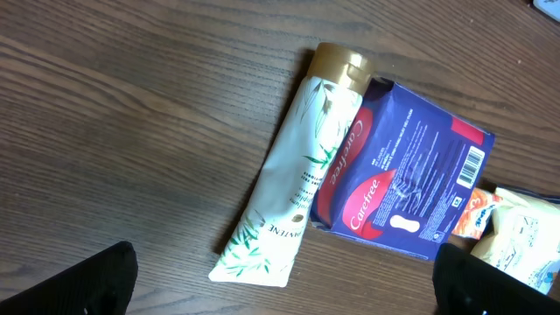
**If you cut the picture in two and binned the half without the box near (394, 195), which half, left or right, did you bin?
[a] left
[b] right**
a

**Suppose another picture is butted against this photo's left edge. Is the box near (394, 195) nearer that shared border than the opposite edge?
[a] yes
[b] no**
b

